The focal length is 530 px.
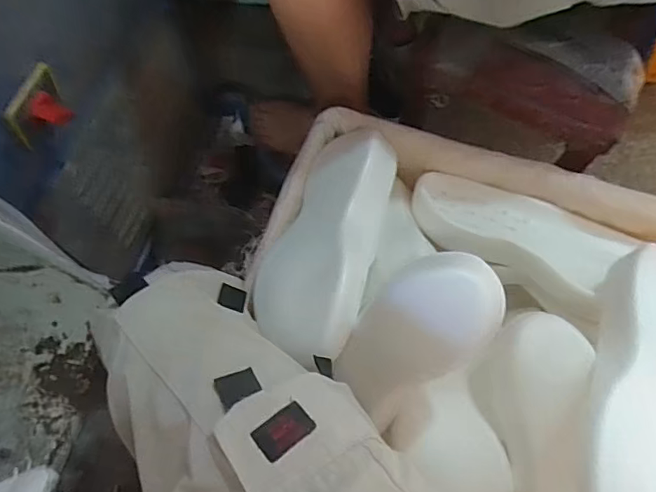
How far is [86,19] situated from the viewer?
62.3 cm

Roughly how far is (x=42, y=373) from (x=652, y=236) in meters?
0.746

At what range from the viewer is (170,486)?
1.315 feet

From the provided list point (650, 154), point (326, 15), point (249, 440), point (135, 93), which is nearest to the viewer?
point (249, 440)

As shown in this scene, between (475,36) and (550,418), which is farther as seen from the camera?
(475,36)

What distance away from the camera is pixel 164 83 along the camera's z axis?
91.1 cm

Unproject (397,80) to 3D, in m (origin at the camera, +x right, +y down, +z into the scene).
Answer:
(0.154, -0.368, 1.185)

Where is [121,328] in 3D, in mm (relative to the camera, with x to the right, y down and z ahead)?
(-173, 69, 445)

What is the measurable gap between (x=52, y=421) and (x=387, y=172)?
0.468 metres

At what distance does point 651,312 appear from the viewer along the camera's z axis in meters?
0.502

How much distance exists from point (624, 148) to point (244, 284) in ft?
3.130

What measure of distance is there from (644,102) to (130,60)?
1.097 meters

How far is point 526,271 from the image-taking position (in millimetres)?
616

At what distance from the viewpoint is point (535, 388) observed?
0.542m

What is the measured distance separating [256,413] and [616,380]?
318 mm

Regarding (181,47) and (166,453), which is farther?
(181,47)

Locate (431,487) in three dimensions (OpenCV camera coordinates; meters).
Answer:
(0.108, 0.252, 0.555)

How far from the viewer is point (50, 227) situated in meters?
0.705

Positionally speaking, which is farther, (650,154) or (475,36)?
(650,154)

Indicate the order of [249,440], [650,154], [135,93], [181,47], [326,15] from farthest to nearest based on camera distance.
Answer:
[650,154] → [181,47] → [135,93] → [326,15] → [249,440]

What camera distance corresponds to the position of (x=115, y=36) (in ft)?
2.361

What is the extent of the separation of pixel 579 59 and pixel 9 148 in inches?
26.33

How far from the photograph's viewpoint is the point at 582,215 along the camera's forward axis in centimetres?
67.4
